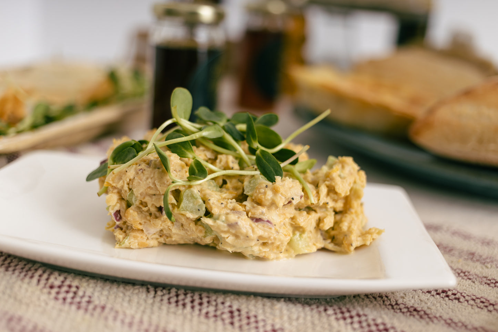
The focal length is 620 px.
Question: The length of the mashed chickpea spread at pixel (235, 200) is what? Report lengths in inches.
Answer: 4.8in.

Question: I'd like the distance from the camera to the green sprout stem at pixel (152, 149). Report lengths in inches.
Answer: 10.7in.

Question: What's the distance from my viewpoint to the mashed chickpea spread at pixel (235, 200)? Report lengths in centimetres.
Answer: 27.0cm.

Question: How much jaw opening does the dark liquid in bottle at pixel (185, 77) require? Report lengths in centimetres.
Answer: 5.9cm.

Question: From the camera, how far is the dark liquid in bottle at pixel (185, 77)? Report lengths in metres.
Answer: 0.438m.

